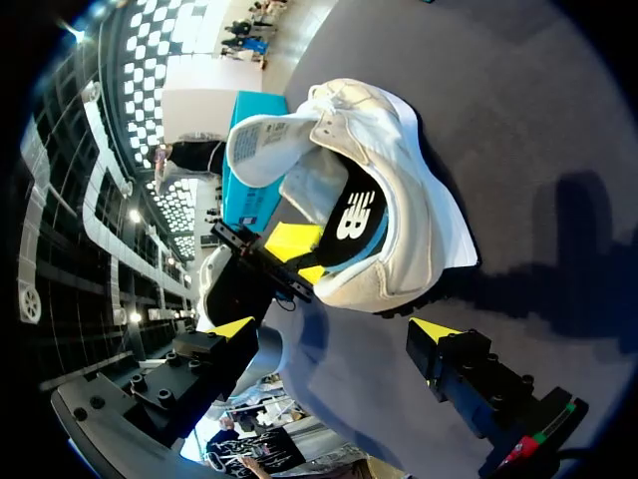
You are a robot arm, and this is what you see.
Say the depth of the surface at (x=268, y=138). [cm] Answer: It's roughly 13.1 cm from the lens.
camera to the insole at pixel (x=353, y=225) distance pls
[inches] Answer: Depth: 5.2 in.
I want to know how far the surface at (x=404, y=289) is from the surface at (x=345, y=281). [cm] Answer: Looks like 3.8 cm.
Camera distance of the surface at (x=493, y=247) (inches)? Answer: Roughly 5.2 in.
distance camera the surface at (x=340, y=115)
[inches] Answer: About 5.5 in from the camera.
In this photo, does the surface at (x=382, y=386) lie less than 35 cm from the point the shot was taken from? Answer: Yep.
